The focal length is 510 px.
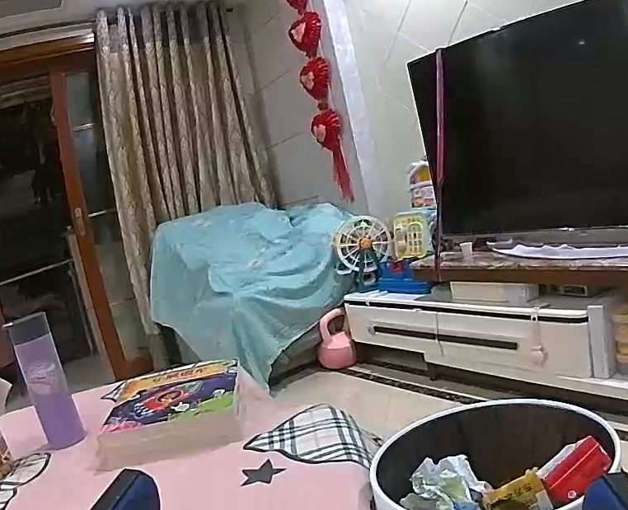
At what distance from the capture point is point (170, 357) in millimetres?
2802

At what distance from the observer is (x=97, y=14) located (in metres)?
2.616

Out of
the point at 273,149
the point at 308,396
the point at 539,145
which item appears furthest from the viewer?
the point at 273,149

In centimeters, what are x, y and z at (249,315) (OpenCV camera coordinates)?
(-26.6, 24.2, 206.2)

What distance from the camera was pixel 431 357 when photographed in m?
1.798

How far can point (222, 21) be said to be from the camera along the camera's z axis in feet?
9.987

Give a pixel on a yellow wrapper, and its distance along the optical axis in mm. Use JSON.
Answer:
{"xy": [513, 494], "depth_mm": 323}

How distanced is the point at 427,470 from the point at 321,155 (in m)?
2.449

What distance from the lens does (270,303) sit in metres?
2.091

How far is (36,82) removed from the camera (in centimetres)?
294.7

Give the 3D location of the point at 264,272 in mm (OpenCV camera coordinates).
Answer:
(-221, 74, 2244)

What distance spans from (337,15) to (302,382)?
1.759 m

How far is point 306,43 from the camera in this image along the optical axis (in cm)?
239.2

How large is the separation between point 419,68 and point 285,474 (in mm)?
1652

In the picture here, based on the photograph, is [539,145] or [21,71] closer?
[539,145]

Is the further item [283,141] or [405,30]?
[283,141]

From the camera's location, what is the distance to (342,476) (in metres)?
0.424

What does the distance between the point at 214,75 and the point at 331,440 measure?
2921 millimetres

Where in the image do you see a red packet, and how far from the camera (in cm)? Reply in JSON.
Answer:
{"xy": [575, 470], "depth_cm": 29.7}
